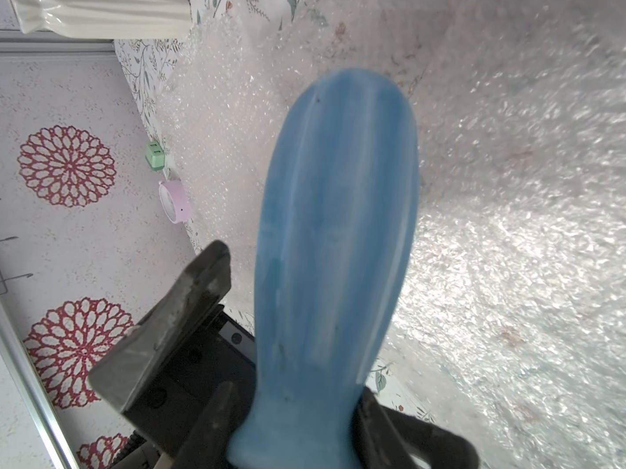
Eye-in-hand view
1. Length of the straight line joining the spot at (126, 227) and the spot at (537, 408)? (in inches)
about 30.1 inches
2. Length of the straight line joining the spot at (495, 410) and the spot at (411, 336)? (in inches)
about 3.3 inches
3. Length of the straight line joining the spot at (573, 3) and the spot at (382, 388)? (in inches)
about 13.7 inches
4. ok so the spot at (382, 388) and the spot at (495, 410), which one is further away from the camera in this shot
the spot at (382, 388)
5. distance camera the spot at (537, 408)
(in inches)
about 9.1 inches
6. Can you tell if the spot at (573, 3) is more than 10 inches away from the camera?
no
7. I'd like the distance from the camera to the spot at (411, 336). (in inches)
about 11.7 inches
